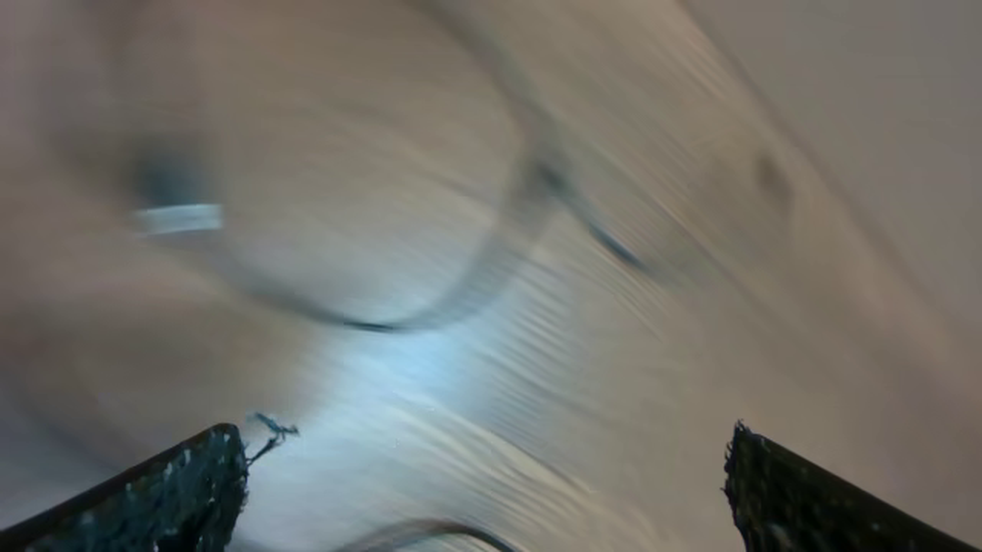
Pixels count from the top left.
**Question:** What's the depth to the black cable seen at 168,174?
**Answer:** 24.4 centimeters

